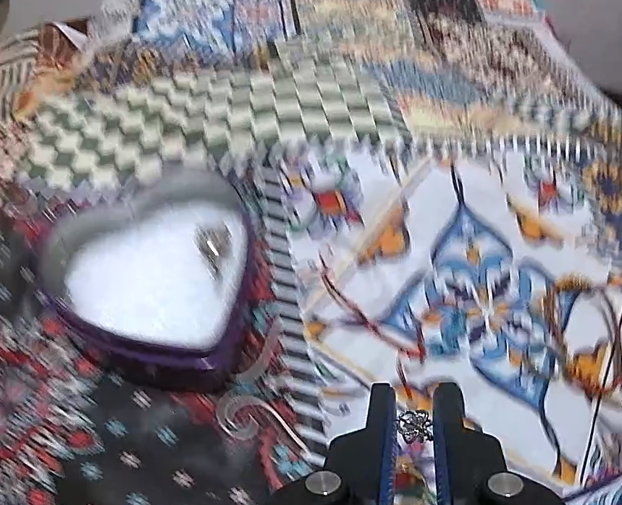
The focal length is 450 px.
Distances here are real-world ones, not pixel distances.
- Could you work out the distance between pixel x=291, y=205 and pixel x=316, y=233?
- Roughly 2.0 centimeters in a straight line.
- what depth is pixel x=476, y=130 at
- 27.6 centimeters, roughly.
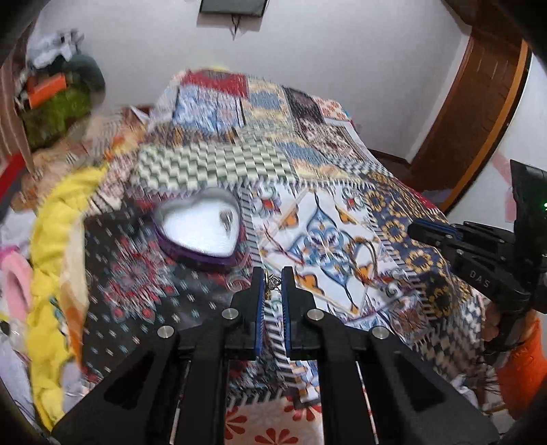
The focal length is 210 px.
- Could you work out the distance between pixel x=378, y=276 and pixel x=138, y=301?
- Roughly 28.6 centimeters in a straight line.
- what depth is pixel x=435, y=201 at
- 128.3 centimeters, roughly.
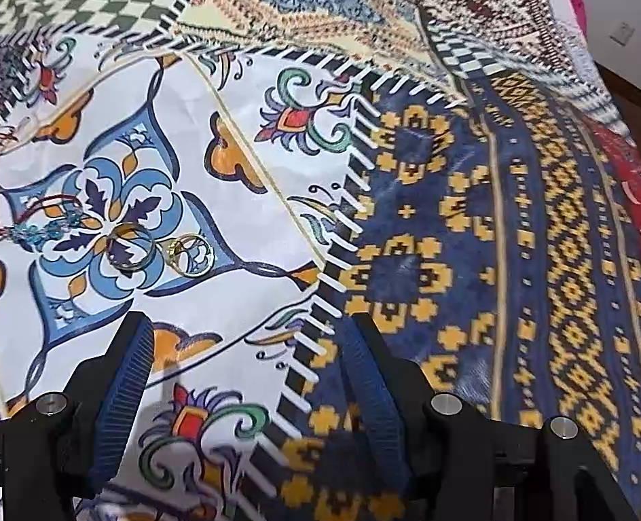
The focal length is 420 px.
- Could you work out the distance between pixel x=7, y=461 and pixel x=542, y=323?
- Roughly 15.6 centimeters in a straight line.
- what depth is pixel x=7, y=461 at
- 5.2 centimeters, roughly.
